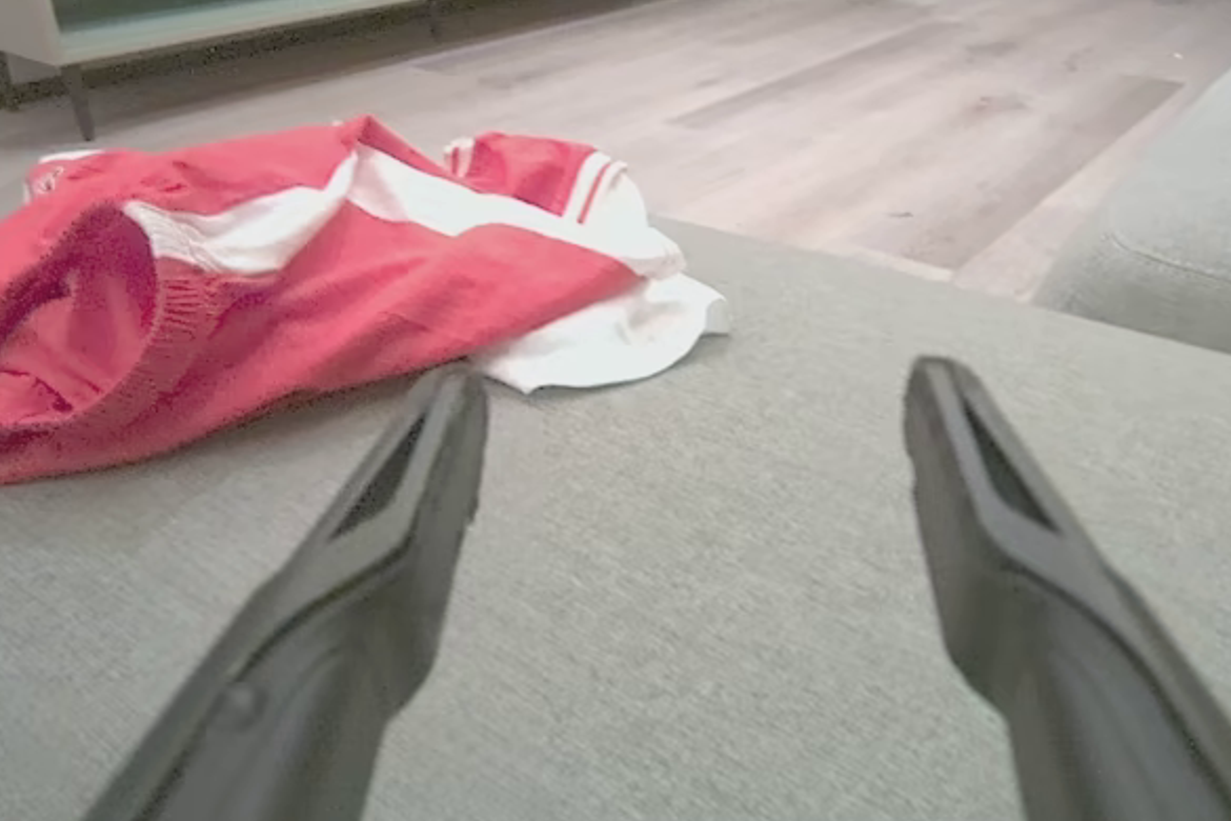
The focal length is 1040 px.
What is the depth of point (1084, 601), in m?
0.074
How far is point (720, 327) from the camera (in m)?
0.405
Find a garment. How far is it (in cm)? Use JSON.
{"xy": [205, 283], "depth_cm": 32.8}
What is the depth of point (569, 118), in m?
2.036
